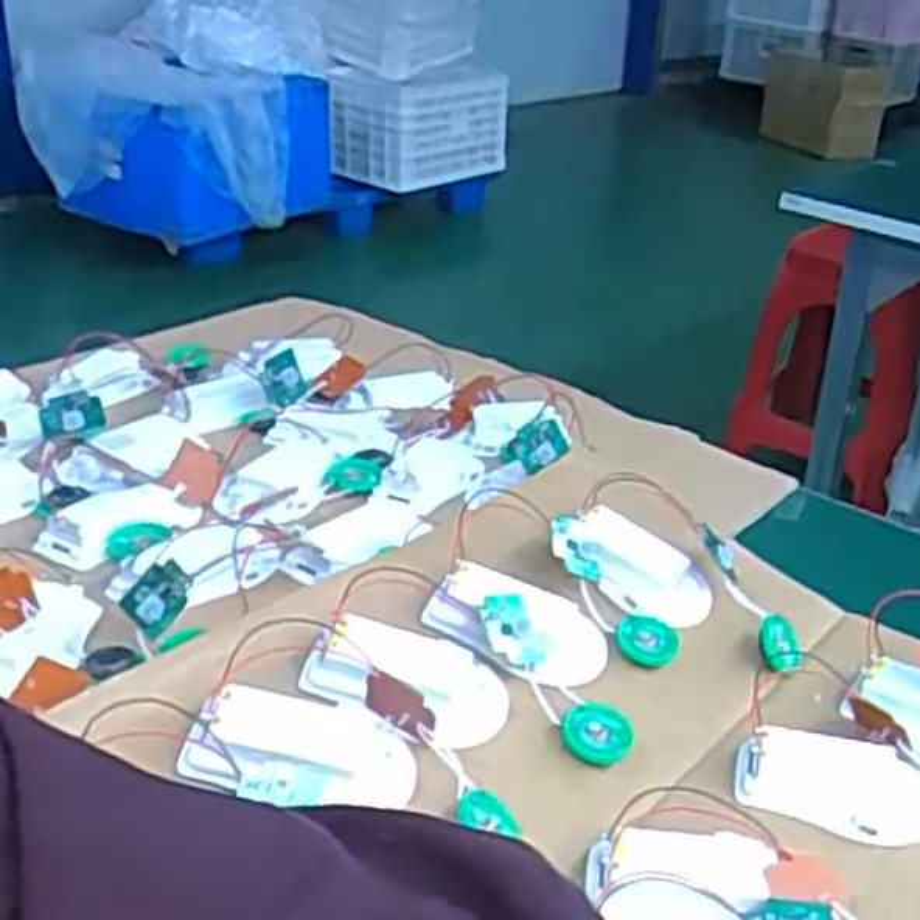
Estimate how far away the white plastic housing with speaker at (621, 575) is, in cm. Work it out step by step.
Edge pixels: (555, 517), (672, 659)
Physical size ~ 8.8 cm
Size in pixels = sqrt((672 - 555)**2 + (659 - 517)**2) = 184 px
Focal length ~ 1170 px
Depth = focal length * physical size / size in pixels = 1170 * 8.8 / 184 = 56.0 cm
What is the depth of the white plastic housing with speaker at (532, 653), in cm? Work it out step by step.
Edge pixels: (444, 576), (633, 743)
Physical size ~ 11.0 cm
Size in pixels = sqrt((633 - 444)**2 + (743 - 576)**2) = 252 px
Depth = focal length * physical size / size in pixels = 1170 * 11.0 / 252 = 51.1 cm
